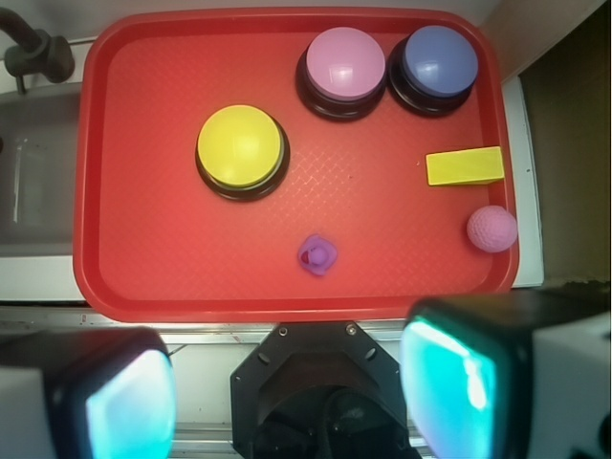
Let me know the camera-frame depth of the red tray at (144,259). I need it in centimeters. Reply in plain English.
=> From where the picture was taken, the red tray at (144,259) is about 28.8 cm away.
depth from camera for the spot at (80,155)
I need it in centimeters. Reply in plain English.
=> Relative to the camera, the spot at (80,155) sits at a depth of 28.2 cm.
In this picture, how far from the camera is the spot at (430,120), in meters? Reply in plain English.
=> Relative to the camera, the spot at (430,120) sits at a depth of 0.302 m.
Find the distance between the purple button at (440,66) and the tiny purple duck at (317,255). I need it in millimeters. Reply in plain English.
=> Measured in 3D, the distance from the purple button at (440,66) to the tiny purple duck at (317,255) is 201 mm.
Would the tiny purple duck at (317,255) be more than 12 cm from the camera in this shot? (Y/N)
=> Y
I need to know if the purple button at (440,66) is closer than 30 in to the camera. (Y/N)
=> Y
